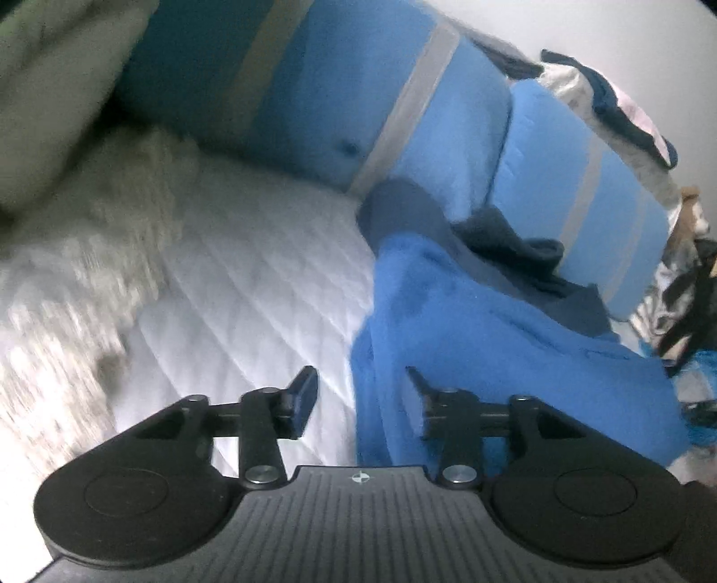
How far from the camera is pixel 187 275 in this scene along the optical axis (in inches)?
9.12

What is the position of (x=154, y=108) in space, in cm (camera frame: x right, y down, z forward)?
(-25.1, -23.5, 30.1)

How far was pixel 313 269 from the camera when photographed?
31.0cm

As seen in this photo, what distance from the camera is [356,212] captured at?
1.432 feet

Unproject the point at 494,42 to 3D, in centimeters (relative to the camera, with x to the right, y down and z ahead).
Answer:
(26.7, -51.1, 47.1)

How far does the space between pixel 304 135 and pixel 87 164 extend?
268mm

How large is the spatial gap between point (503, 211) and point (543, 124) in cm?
17.7

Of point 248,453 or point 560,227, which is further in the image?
point 560,227

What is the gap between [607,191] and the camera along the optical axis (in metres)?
0.501

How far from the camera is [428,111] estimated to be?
397 millimetres

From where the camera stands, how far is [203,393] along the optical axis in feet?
0.565

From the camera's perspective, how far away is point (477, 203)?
19.00 inches

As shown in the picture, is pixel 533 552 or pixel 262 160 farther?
pixel 262 160

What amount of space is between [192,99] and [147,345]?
1.018ft

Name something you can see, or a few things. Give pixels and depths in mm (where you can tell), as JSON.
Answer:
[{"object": "blue striped pillows", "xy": [359, 90], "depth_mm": 362}, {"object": "quilted white bedcover", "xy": [251, 278], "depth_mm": 264}, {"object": "blue garment", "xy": [471, 341]}]

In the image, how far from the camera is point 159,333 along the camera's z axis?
184 mm

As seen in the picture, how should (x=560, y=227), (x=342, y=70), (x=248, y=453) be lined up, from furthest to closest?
(x=560, y=227)
(x=342, y=70)
(x=248, y=453)

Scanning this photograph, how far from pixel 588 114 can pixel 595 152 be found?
0.151 m
